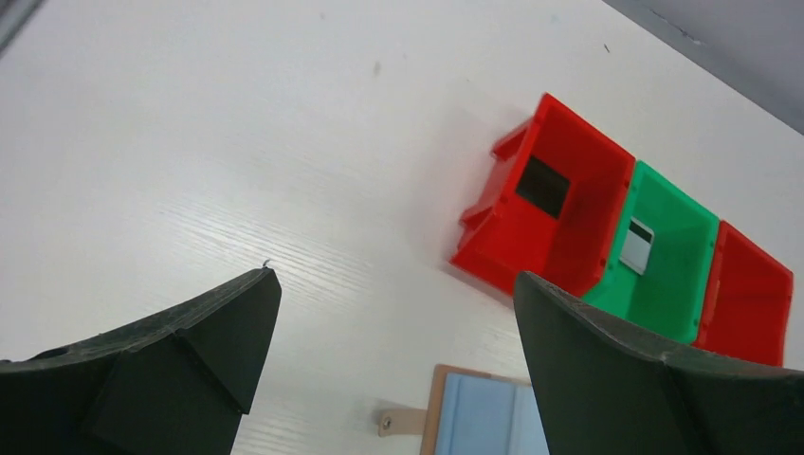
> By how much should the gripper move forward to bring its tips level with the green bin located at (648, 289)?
Estimated 15.8 cm.
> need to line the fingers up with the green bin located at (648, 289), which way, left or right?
Going by the photo, right.
